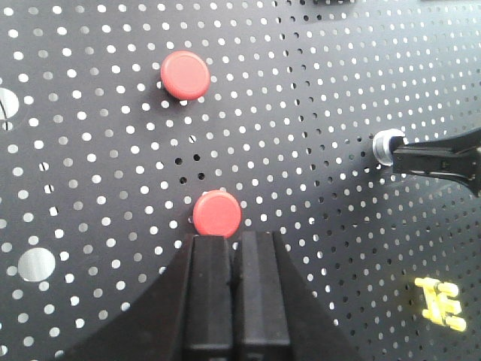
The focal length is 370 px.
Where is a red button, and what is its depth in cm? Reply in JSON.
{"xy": [184, 71], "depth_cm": 28.5}
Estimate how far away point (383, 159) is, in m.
0.376
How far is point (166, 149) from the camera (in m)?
0.298
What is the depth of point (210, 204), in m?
0.286
